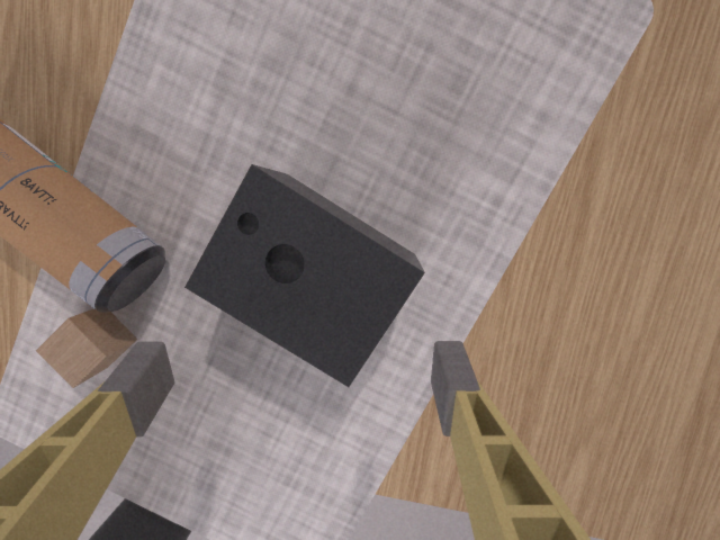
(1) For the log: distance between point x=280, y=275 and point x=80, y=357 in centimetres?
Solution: 15.3 centimetres
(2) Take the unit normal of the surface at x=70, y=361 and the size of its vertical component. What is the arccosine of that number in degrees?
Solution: 0 degrees
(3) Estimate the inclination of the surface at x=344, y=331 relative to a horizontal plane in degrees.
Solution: 0 degrees
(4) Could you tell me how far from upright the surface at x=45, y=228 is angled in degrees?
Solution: 77 degrees
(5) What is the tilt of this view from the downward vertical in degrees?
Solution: 10 degrees
